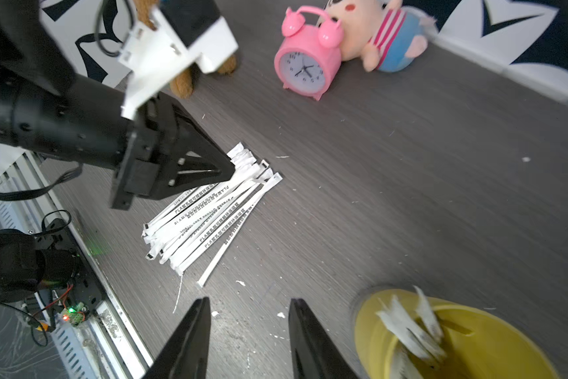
Query: If this photo were rotated 180 degrees, which side would the pink striped plush pig be on, left or right?
Result: left
Query: If you stood in front of the camera looking at it, would the pink striped plush pig be on your right?
Result: no
